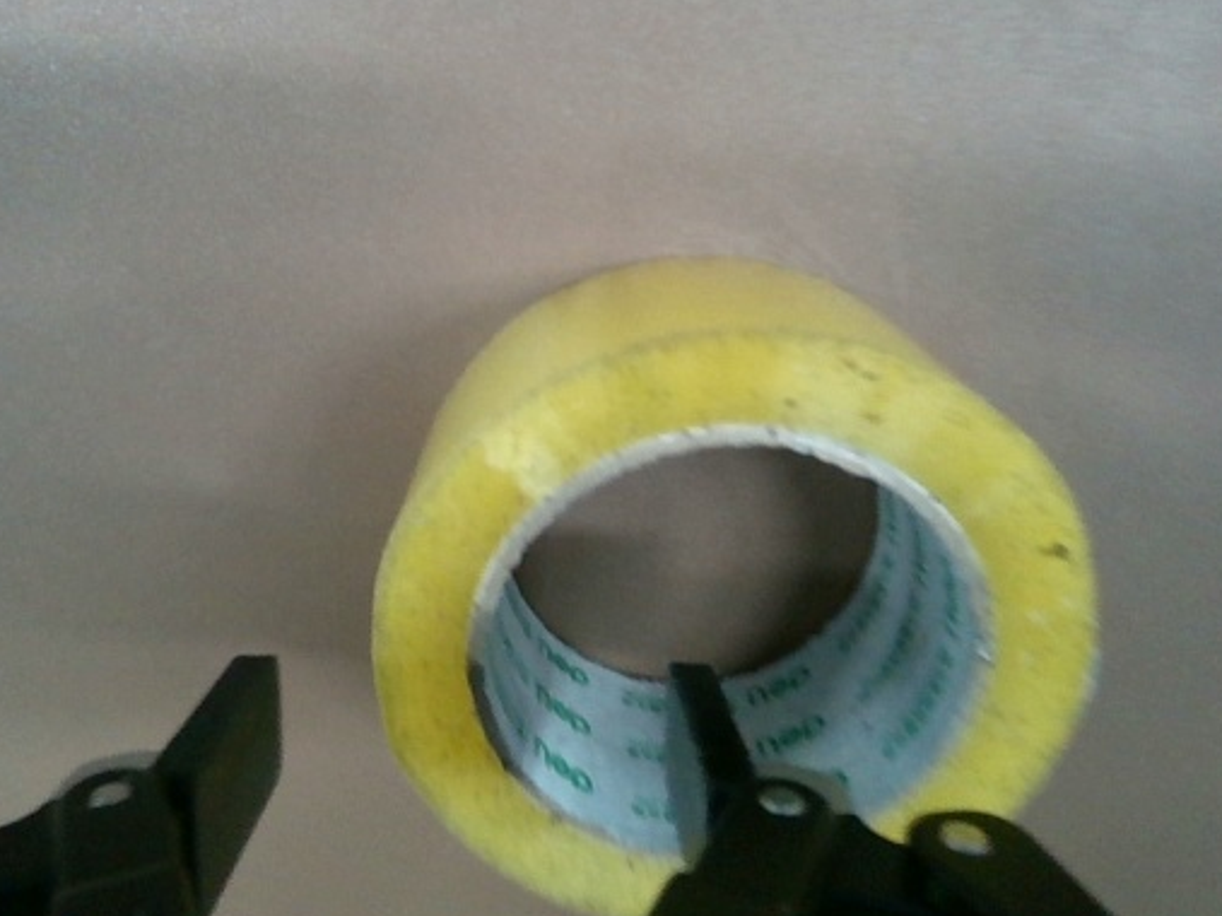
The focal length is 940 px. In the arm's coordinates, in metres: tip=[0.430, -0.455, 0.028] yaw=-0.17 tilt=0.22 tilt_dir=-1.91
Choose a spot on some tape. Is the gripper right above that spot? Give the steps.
Tape: at (717, 336)
Spot straight below the gripper: (472, 734)
Gap right in the picture ~ 0.038 m
Gap up in the picture ~ 0.076 m
Picture right, in the arm's axes = (cos(yaw), sin(yaw)) = (cos(-0.17), sin(-0.17)) = (0.986, -0.169)
Picture up, in the arm's axes = (-sin(yaw), cos(yaw)) = (0.169, 0.986)
Move = gap right * picture right + gap up * picture up = 0.038 * (0.986, -0.169) + 0.076 * (0.169, 0.986) = (0.050, 0.069) m
Goal = tip + move = (0.430, -0.455) + (0.050, 0.069) = (0.480, -0.386) m
Length of the move = sqrt(0.050**2 + 0.069**2) = 0.085 m
Lined up (within 0.02 m)? 0.085 >= 0.02, so no
